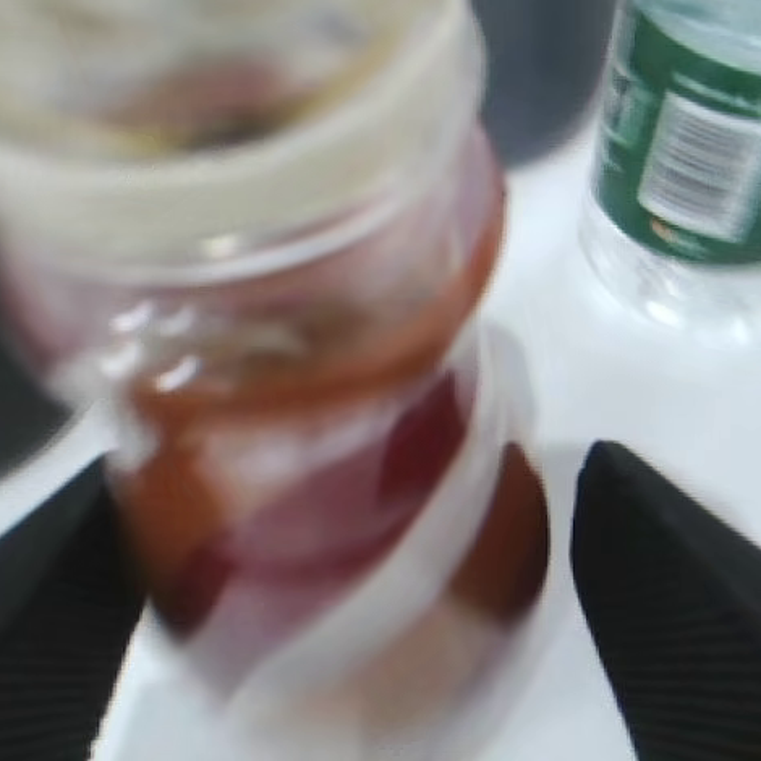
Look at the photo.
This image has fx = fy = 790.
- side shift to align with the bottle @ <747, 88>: Right by 2.7 in.
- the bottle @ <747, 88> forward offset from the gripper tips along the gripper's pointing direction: 1.9 in.
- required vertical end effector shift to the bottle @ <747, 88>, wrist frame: Up by 2.2 in.
